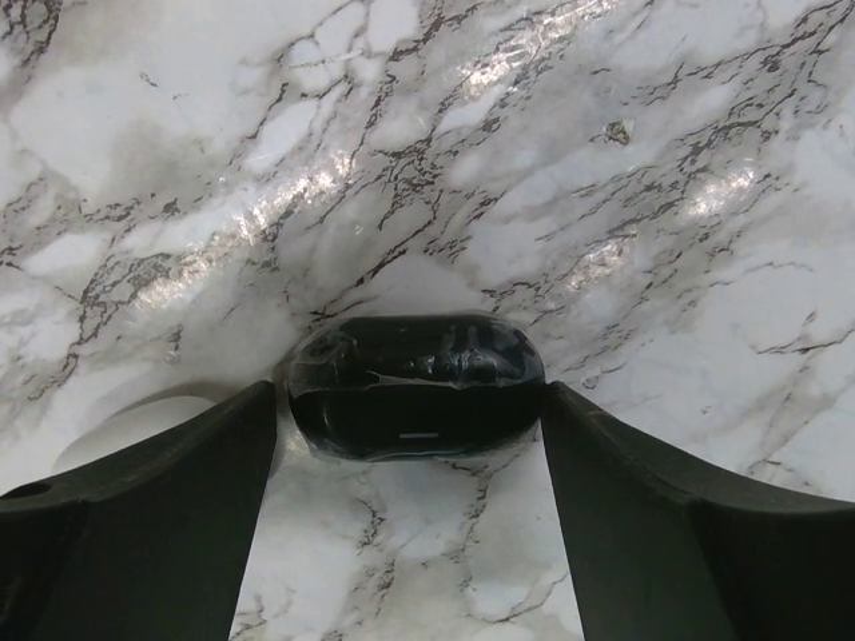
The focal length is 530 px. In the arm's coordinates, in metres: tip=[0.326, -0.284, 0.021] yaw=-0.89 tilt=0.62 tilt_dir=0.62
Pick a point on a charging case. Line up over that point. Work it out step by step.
Charging case: at (417, 387)
Spot straight below the gripper: (408, 392)
Error right in the picture ~ 0.003 m
Error up in the picture ~ 0.010 m
Picture right, in the arm's axes = (cos(yaw), sin(yaw)) = (cos(-0.89), sin(-0.89)) = (0.629, -0.777)
Picture up, in the arm's axes = (-sin(yaw), cos(yaw)) = (0.777, 0.629)
Move = error right * picture right + error up * picture up = 0.003 * (0.629, -0.777) + 0.010 * (0.777, 0.629) = (0.010, 0.004) m
Goal = tip + move = (0.326, -0.284) + (0.010, 0.004) = (0.336, -0.280) m
Length of the move = sqrt(0.010**2 + 0.004**2) = 0.011 m
Lined up to begin with (within 0.02 m)? 0.011 < 0.02, so yes
